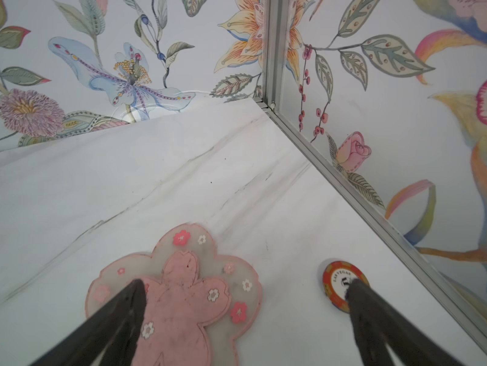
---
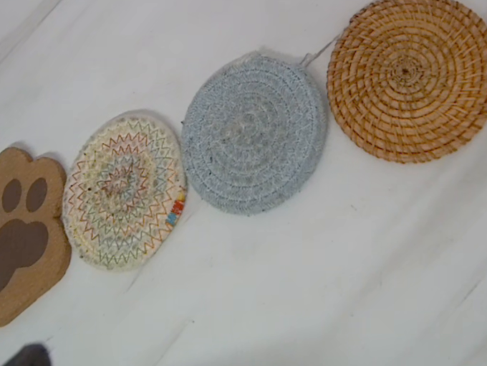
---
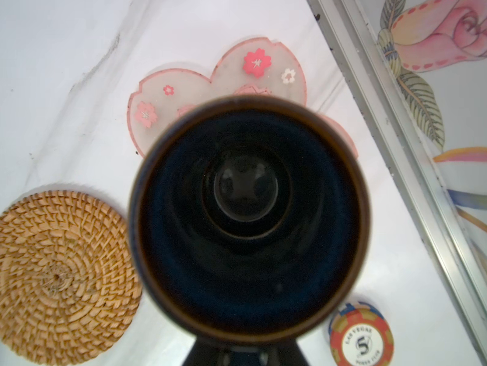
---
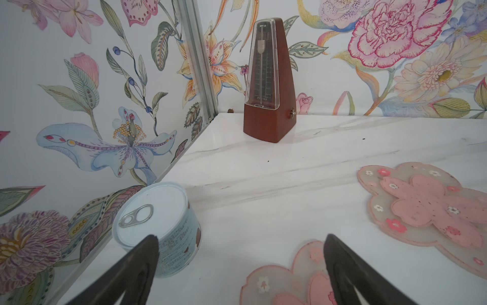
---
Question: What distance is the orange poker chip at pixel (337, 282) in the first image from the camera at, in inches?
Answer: 7.4

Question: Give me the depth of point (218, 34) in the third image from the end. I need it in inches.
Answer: 14.2

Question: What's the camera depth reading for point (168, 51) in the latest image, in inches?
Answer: 15.5

